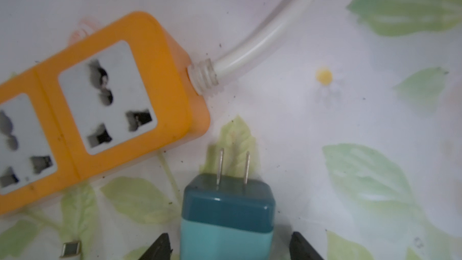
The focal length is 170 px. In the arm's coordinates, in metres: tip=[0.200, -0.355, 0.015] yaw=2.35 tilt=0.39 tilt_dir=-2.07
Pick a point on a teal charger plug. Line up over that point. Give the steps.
Teal charger plug: at (226, 237)
Where the gripper would land: (232, 243)
Error right in the picture ≈ -0.001 m
Error up in the picture ≈ 0.013 m
Picture right, in the arm's axes = (cos(yaw), sin(yaw)) = (cos(2.35), sin(2.35)) = (-0.703, 0.711)
Picture up, in the arm's axes = (-sin(yaw), cos(yaw)) = (-0.711, -0.703)
Move = error right × picture right + error up × picture up = -0.001 × (-0.703, 0.711) + 0.013 × (-0.711, -0.703) = (-0.009, -0.010) m
New position = tip + move = (0.200, -0.355) + (-0.009, -0.010) = (0.191, -0.365) m
Distance to move = √((-0.009)² + (-0.010)²) = 0.013 m
Lined up to begin with (within 0.02 m)? 0.013 < 0.02, so yes
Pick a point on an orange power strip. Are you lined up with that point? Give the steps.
Orange power strip: at (97, 109)
Where the gripper would land: (232, 243)
Error right in the picture ≈ -0.053 m
Error up in the picture ≈ 0.066 m
Picture right, in the arm's axes = (cos(yaw), sin(yaw)) = (cos(2.35), sin(2.35)) = (-0.703, 0.711)
Picture up, in the arm's axes = (-sin(yaw), cos(yaw)) = (-0.711, -0.703)
Move = error right × picture right + error up × picture up = -0.053 × (-0.703, 0.711) + 0.066 × (-0.711, -0.703) = (-0.010, -0.084) m
New position = tip + move = (0.200, -0.355) + (-0.010, -0.084) = (0.190, -0.439) m
Distance to move = √((-0.010)² + (-0.084)²) = 0.085 m
Lined up (within 0.02 m)? 0.085 ≥ 0.02, so no
